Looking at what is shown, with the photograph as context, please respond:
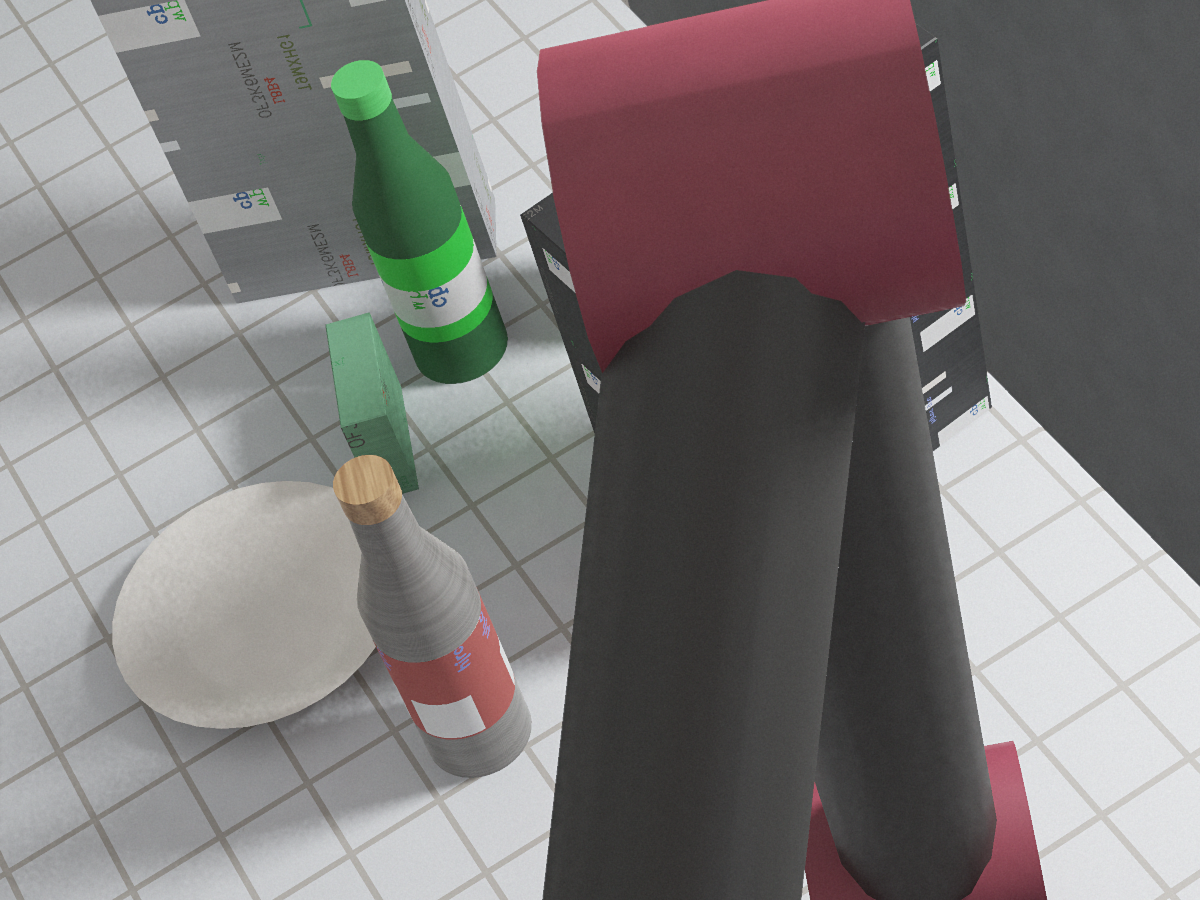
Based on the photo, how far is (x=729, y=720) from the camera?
67.7cm

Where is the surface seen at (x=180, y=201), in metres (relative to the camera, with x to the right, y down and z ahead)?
(-0.282, -0.167, 1.747)

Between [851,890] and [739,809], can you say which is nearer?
[739,809]

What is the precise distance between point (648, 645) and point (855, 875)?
0.463 metres

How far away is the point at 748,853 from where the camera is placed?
68.0 centimetres

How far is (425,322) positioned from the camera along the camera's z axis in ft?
5.084

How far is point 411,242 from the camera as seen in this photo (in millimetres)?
1495

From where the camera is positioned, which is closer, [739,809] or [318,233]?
[739,809]

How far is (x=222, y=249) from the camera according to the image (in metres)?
1.635

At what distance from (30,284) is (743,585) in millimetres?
1139

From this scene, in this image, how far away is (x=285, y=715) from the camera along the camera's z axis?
144.0 centimetres

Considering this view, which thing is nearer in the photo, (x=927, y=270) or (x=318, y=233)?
(x=927, y=270)

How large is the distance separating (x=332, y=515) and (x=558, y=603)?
0.153 meters

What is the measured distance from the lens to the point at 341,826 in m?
1.412

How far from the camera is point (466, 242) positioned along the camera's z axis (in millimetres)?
1526

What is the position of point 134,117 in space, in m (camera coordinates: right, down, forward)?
(-0.325, -0.232, 1.810)

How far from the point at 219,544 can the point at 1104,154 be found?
749 millimetres

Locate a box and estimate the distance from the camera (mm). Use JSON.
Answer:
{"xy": [370, 397], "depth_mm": 1502}
